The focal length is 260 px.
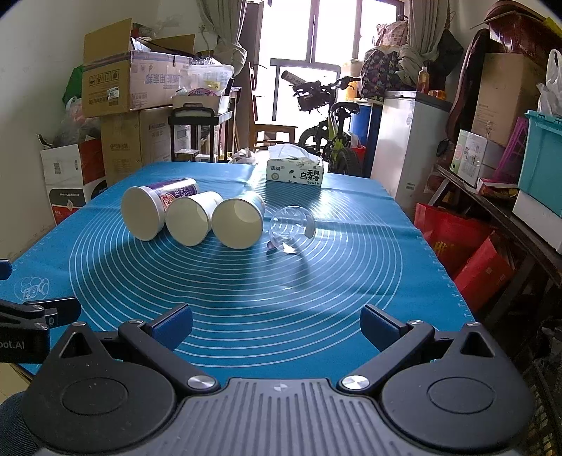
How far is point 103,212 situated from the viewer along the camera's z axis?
16.34 inches

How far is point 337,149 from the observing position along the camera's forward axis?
1.15 meters

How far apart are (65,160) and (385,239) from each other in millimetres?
1249

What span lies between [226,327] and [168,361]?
0.18m

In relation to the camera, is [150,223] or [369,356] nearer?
[369,356]

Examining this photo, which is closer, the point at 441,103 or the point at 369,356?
the point at 369,356

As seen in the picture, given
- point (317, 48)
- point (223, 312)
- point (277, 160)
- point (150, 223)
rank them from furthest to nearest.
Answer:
point (317, 48), point (277, 160), point (150, 223), point (223, 312)

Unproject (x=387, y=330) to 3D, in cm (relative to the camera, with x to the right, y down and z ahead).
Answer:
(4.6, 3.7, 10.4)

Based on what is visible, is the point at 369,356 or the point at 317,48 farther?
the point at 317,48

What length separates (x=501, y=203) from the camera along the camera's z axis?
0.68 metres

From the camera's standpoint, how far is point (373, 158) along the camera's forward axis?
6.301 feet

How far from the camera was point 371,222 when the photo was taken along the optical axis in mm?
456

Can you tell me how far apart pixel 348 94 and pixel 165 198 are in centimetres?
226.9

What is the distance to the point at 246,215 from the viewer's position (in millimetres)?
327

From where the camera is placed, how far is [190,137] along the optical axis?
3.892ft

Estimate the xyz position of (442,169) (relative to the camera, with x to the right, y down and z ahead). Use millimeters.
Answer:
(797, -381, 1090)

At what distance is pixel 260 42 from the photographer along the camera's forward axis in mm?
1849

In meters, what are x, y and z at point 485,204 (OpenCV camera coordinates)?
(0.716, -0.148, 0.712)

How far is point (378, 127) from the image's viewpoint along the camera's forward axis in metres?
1.85

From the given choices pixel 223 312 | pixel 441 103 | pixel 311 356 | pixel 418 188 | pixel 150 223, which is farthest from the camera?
pixel 418 188

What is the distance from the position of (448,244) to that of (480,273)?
0.29 m

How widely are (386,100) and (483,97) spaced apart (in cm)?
98.1

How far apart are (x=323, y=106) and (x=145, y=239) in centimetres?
151.9
